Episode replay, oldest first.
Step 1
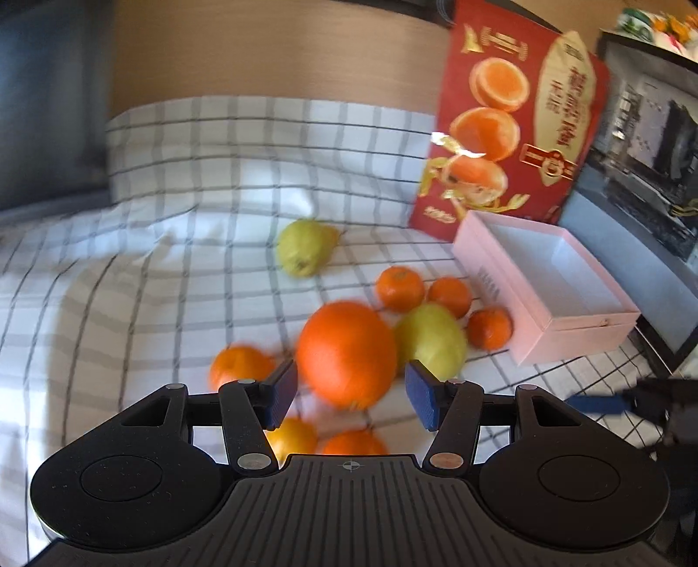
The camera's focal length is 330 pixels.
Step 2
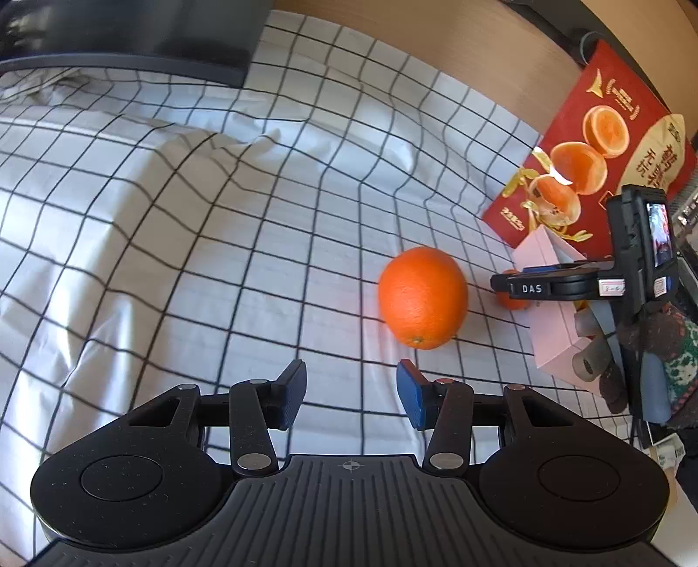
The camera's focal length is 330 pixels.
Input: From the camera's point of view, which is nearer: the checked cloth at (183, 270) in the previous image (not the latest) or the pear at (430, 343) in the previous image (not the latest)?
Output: The pear.
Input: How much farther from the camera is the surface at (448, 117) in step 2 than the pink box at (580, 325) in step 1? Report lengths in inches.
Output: 5.2 inches.
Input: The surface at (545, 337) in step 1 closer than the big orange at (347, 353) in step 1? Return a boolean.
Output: False
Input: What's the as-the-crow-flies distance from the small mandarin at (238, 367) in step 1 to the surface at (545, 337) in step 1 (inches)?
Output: 10.5 inches.
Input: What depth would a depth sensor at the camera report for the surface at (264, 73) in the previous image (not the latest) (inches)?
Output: 12.9 inches.
